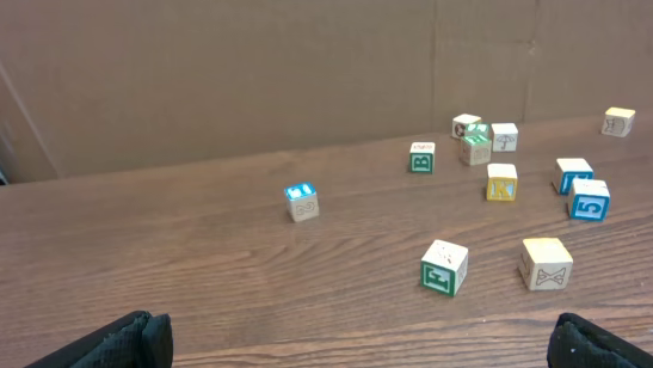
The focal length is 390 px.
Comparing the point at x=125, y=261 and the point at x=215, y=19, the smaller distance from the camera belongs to the point at x=125, y=261.
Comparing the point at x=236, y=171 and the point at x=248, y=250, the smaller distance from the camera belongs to the point at x=248, y=250.
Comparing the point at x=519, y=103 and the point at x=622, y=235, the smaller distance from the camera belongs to the point at x=622, y=235.
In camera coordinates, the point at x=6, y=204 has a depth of 594 mm.
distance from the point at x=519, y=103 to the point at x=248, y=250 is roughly 476 mm
